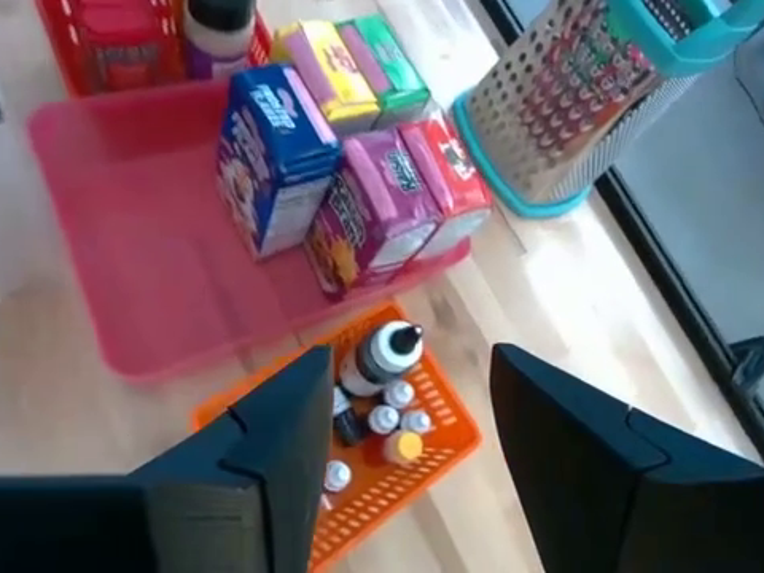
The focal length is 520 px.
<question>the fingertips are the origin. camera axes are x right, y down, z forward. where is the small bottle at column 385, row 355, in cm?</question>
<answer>(-0.4, 2.3, 18.7)</answer>
